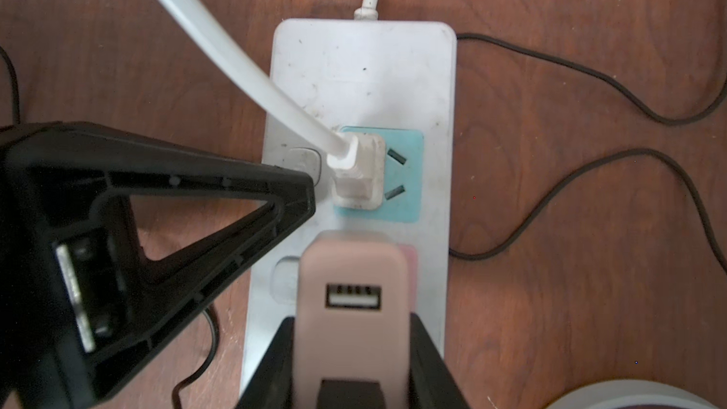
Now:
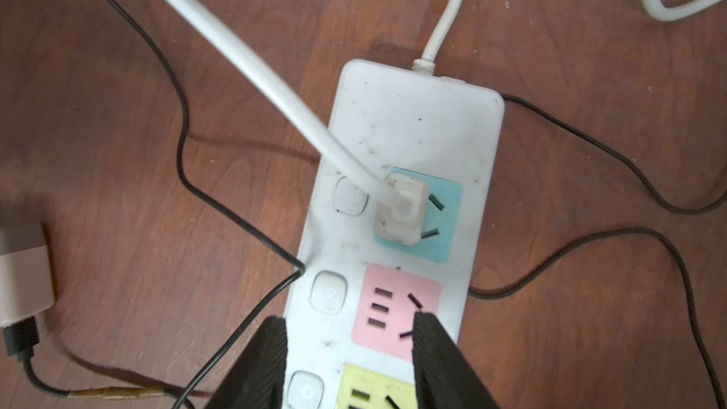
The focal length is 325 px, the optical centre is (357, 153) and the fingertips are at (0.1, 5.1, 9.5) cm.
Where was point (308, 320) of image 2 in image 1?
[271, 315]
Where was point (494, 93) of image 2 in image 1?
[441, 24]
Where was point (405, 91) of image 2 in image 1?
[345, 42]
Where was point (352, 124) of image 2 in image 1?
[292, 89]
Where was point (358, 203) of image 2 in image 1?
[311, 173]
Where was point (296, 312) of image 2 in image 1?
[259, 308]
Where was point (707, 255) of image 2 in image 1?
[714, 165]
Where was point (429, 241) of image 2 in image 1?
[395, 201]
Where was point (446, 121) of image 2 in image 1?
[394, 65]
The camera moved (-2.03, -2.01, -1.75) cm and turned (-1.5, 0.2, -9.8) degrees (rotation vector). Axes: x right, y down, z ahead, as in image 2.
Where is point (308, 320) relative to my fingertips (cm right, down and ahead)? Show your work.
Match in image 1: (271, 315)
Lens distortion: small
Corrected for the turn = (271, 315) rotated by (1.5, -0.2, 9.8) degrees = (245, 288)
Parallax in x = 245 − 308 = -63 px
Pixels from centre = 245 − 357 = -112 px
Depth = (focal length × move right − pixels from centre × move ahead) / parallax = (325 × (-2.03) − (-112) × (-1.75)) / (-63) = (-659.75 − 196) / (-63) = -855.75 / (-63) = 13.6 cm
Right of the camera ≈ -2.0 cm
Down from the camera ≈ 6.5 cm
Offset = (right, down, depth) − fingertips = (-2.0, 6.5, 13.6) − (0.1, 5.1, 9.5) = (-2.1, 1.4, 4.1) cm
Between the fingers? no
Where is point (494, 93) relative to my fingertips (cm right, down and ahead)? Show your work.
Match in image 1: (441, 24)
Lens distortion: small
Corrected for the turn = (441, 24) rotated by (1.5, -0.2, 9.8) degrees = (462, 31)
Parallax in y = 31 − 93 = -62 px
Pixels from centre = 31 − 153 = -122 px
Depth = (focal length × move down − pixels from centre × move ahead) / parallax = (325 × (-2.01) − (-122) × (-1.75)) / (-62) = (-653.25 − 213.5) / (-62) = -866.75 / (-62) = 14.0 cm
Right of the camera ≈ 5.9 cm
Down from the camera ≈ -2.4 cm
Offset = (right, down, depth) − fingertips = (5.9, -2.4, 14.0) − (0.1, 5.1, 9.5) = (5.8, -7.5, 4.5) cm
Between the fingers? no
